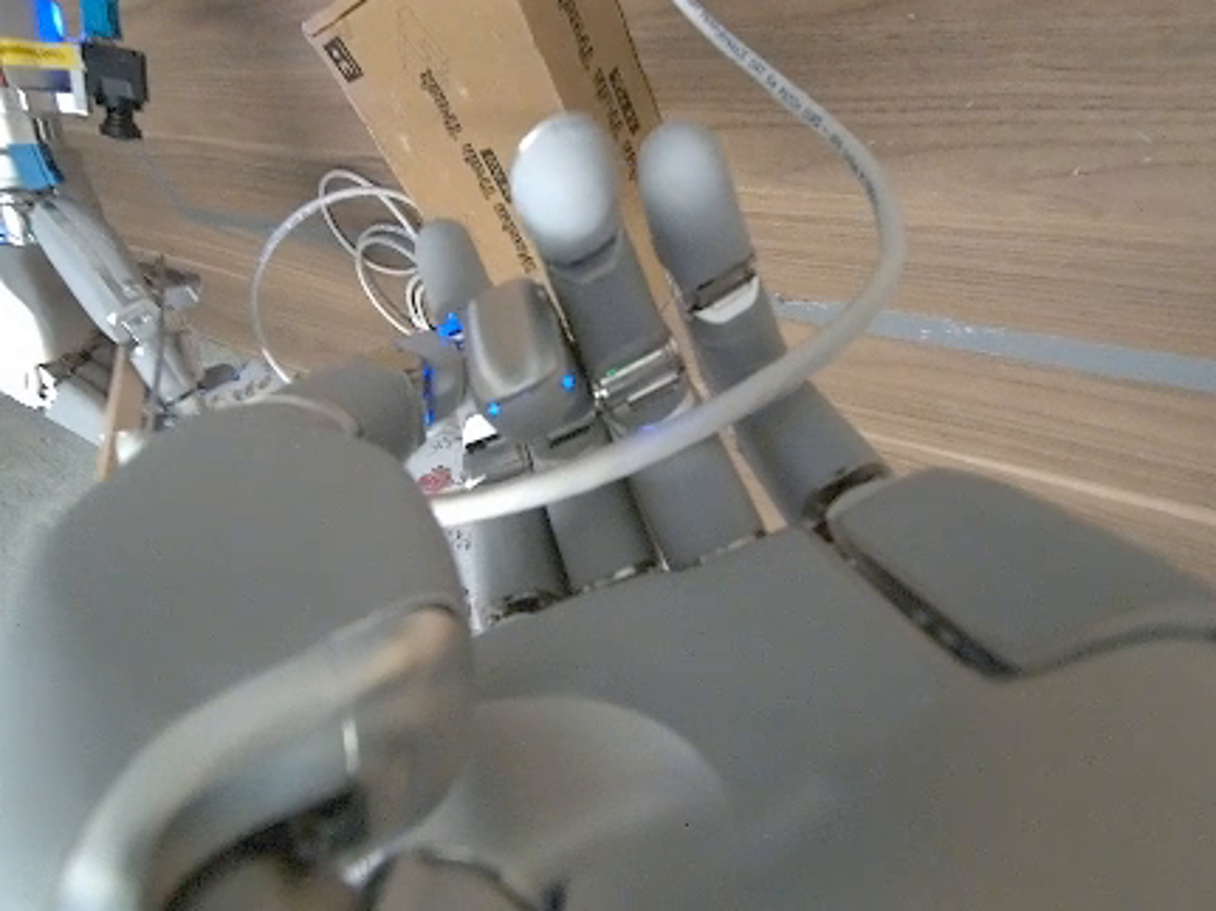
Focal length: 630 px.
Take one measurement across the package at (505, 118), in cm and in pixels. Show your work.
True size ≈ 15.0 cm
Endpoints: (404, 183), (630, 39)
Size in the image = √((630 − 404)² + (183 − 39)²) = 268 px
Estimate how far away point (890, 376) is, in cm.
39.6
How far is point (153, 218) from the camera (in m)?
0.778
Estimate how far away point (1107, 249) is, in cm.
28.5
